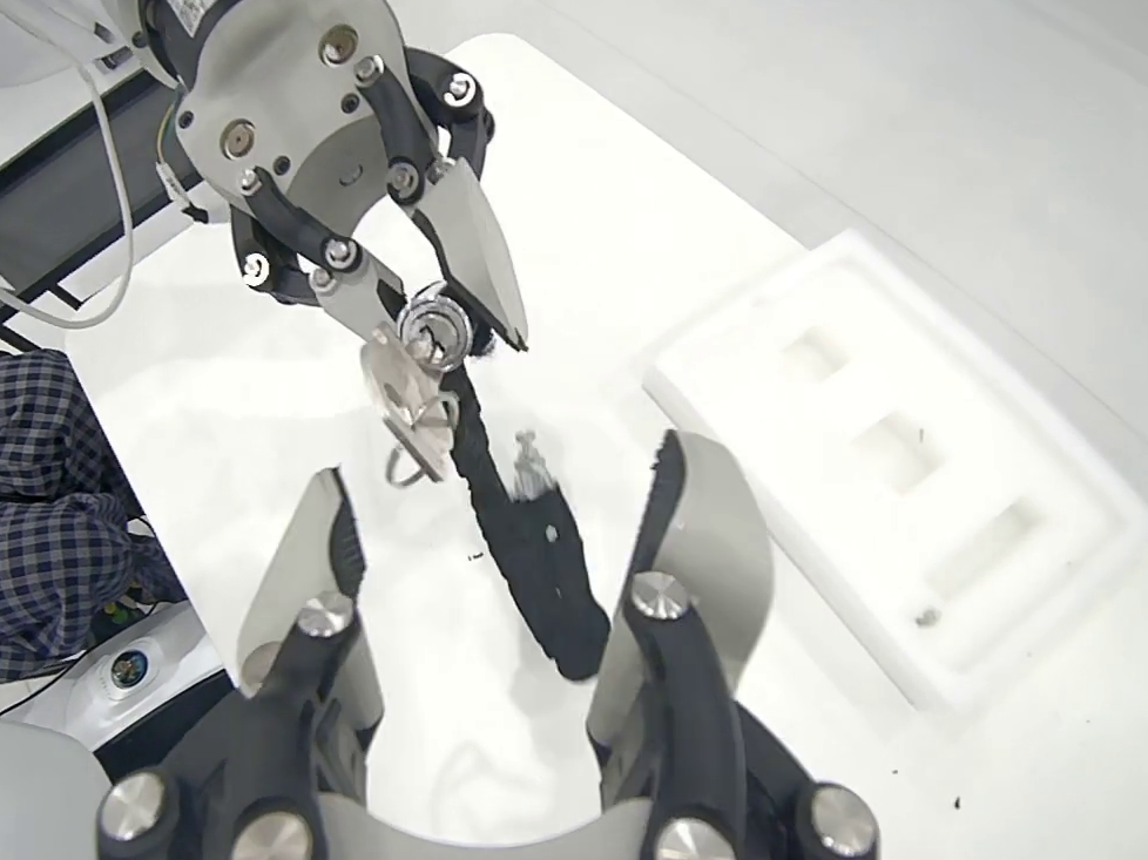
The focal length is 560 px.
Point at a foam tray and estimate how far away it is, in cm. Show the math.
Location: (1061, 500)
Opposite edges: (759, 287), (1054, 634)
Span in pixels = sqrt((1054 - 759)**2 + (634 - 287)**2) = 455 px
Actual span ~ 31.0 cm
Distance = focal length * actual span / span in pixels = 560 * 31.0 / 455 = 38.2 cm
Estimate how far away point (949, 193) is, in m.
1.142
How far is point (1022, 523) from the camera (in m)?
0.352
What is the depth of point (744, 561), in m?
0.089
